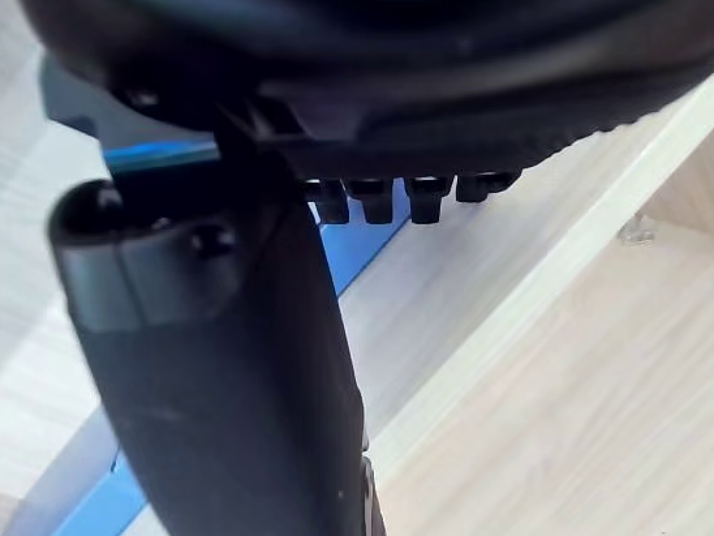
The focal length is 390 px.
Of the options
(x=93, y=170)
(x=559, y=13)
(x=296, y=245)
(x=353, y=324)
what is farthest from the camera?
(x=93, y=170)

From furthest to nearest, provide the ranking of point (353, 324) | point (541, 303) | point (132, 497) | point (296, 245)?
point (132, 497)
point (353, 324)
point (541, 303)
point (296, 245)

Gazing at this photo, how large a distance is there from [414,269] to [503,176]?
71mm

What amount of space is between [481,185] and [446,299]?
45 millimetres

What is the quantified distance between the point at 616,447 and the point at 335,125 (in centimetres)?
37.4

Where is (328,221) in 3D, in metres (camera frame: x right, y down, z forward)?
(-0.010, -0.017, 0.143)

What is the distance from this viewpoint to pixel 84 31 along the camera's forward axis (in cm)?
4.5

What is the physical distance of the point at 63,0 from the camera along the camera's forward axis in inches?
1.72

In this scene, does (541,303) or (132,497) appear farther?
(132,497)

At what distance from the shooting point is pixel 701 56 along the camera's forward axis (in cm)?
4.6

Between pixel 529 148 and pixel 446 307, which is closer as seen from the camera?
pixel 529 148

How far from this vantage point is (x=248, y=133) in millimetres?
57

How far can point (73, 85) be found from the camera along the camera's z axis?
5.2 centimetres

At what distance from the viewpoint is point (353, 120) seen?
0.183ft

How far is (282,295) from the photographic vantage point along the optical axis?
58 millimetres

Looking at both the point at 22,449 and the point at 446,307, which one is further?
the point at 22,449

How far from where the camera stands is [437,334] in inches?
5.53

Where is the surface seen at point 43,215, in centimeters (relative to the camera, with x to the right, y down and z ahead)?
(-28.3, -4.7, 38.0)

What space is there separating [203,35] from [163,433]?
0.050 m

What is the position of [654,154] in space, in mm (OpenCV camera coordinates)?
(102, -39, 127)

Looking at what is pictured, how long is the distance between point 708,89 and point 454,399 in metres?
0.128

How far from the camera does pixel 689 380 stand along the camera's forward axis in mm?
297

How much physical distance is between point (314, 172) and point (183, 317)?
37 mm
